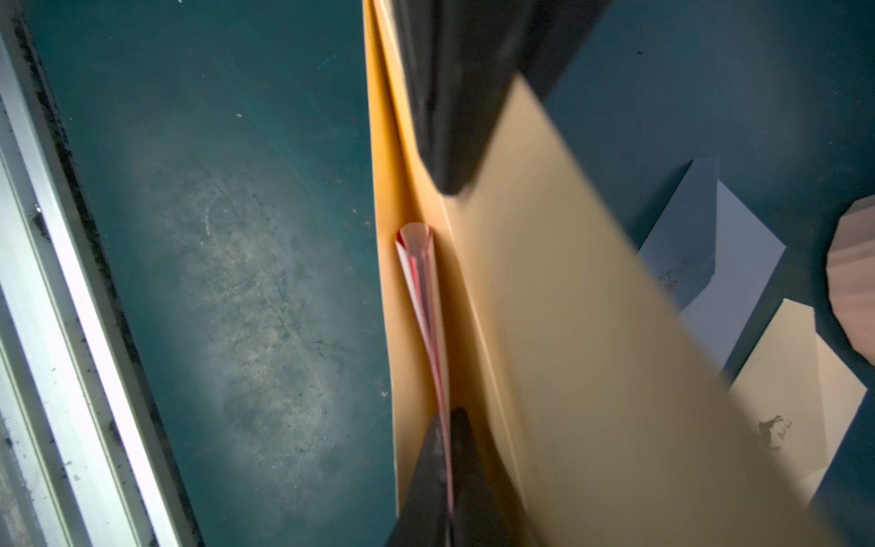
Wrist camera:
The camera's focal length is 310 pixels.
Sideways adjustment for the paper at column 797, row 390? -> Roughly 280 mm right.
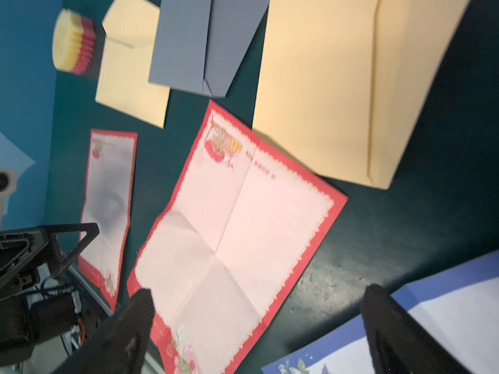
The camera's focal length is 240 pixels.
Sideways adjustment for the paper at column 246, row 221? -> Roughly 5 mm left.
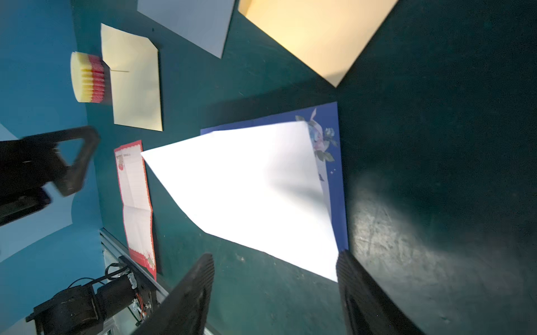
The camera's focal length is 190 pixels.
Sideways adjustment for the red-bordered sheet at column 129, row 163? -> Roughly 283 mm left.
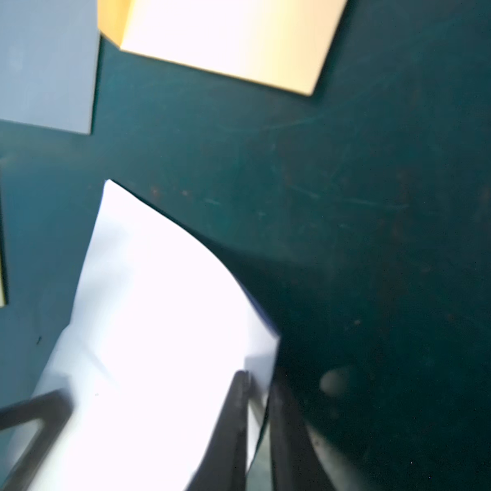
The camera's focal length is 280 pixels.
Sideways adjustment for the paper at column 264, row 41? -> Roughly 3 mm right.
